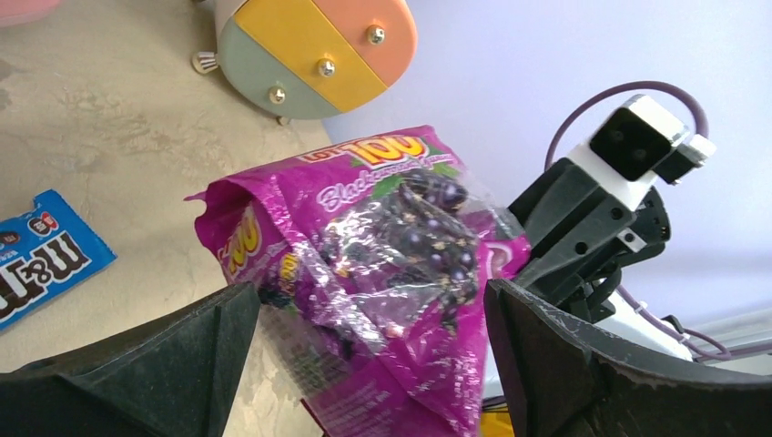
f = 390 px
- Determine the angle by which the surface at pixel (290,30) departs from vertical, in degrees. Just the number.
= 3
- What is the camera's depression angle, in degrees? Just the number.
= 21
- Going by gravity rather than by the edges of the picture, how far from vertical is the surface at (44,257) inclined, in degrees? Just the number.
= 75
